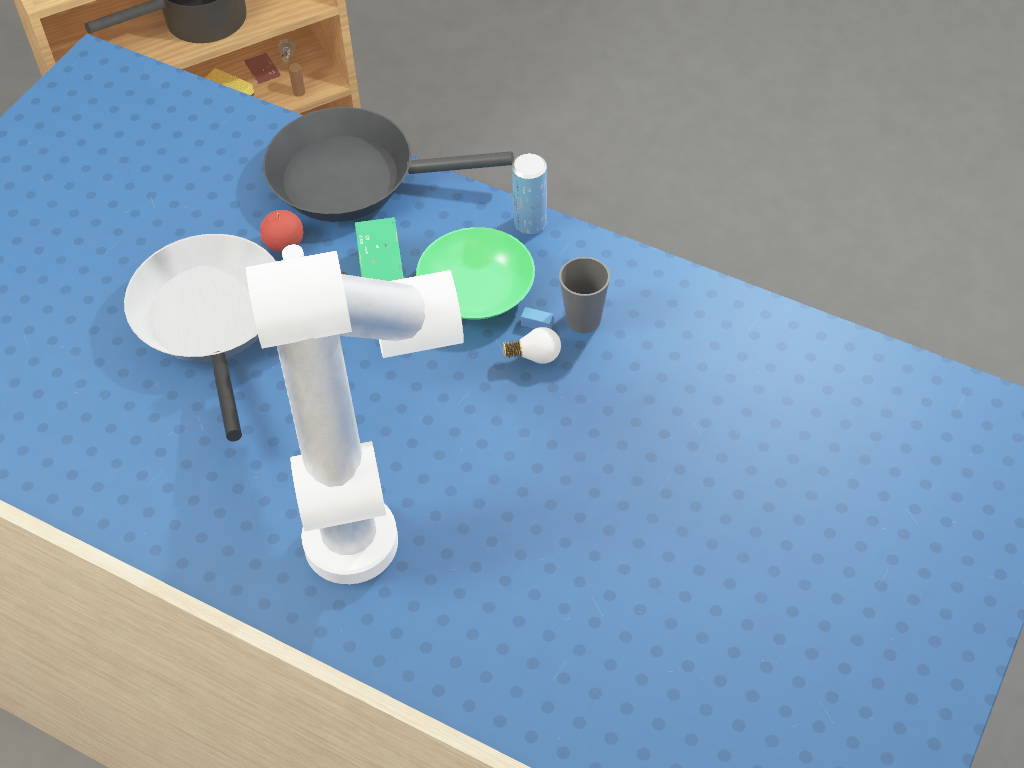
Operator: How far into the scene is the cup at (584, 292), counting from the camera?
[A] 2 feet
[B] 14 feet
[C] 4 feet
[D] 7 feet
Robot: [D]
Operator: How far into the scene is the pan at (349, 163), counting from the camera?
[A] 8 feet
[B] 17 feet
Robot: [A]
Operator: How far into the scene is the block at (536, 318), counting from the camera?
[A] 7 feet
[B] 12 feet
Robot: [A]
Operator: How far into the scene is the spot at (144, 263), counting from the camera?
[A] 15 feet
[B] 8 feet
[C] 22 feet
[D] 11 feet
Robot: [B]
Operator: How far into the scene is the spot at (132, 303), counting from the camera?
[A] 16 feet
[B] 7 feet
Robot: [B]
